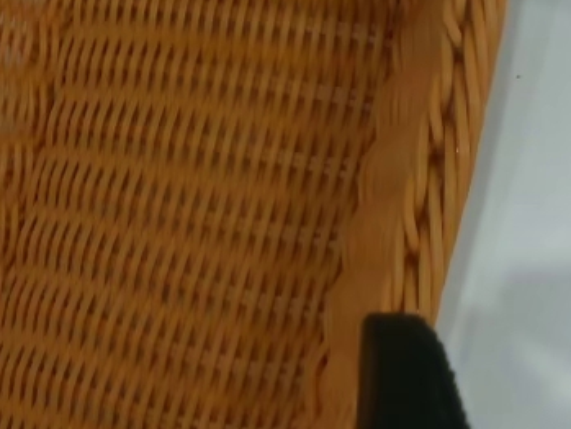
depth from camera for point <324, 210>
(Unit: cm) Around 31.3 centimetres
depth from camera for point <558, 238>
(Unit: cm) Around 30.2 centimetres
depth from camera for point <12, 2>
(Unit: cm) Around 32.5 centimetres
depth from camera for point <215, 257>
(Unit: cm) Around 32.1 centimetres
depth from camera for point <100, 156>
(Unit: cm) Around 33.5 centimetres
